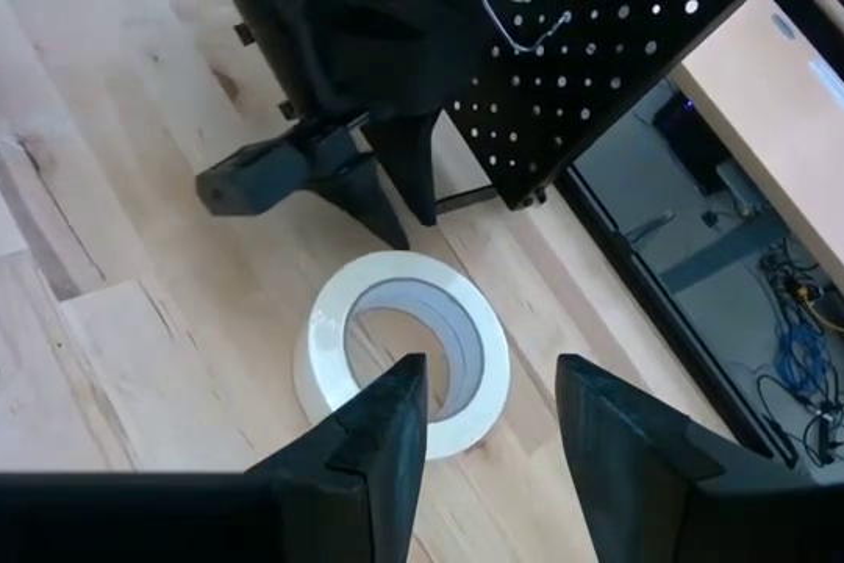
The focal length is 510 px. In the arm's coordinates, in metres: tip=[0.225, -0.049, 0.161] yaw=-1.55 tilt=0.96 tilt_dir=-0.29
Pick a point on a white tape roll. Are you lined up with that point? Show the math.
White tape roll: pixel (319, 347)
Where the gripper would land if lowered vertically: (328, 487)
Error right in the picture: about -0.019 m
Error up in the picture: about 0.056 m
Picture right, in the arm's axes = (cos(yaw), sin(yaw)) = (cos(-1.55), sin(-1.55)) = (0.021, -1.000)
Picture up, in the arm's axes = (-sin(yaw), cos(yaw)) = (1.000, 0.021)
Move = error right * picture right + error up * picture up = -0.019 * (0.021, -1.000) + 0.056 * (1.000, 0.021) = (0.056, 0.020) m
Goal = tip + move = (0.225, -0.049) + (0.056, 0.020) = (0.281, -0.029) m
Distance to move = sqrt(0.056^2 + 0.020^2) = 0.059 m
Lined up (within 0.02 m)? 0.059 >= 0.02, so no
